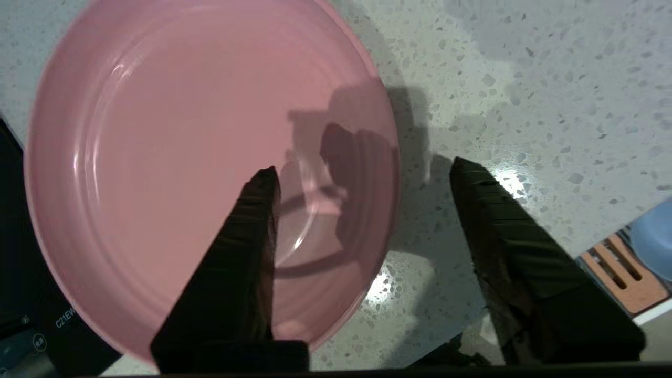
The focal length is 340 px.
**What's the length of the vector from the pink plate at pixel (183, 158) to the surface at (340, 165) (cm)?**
about 9 cm

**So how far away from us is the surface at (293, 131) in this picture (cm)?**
about 17 cm

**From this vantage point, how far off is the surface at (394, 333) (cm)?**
about 17 cm

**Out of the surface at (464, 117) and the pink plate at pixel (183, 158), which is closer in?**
the surface at (464, 117)

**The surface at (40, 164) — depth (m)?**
about 0.19 m

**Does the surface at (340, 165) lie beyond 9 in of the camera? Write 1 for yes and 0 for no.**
0

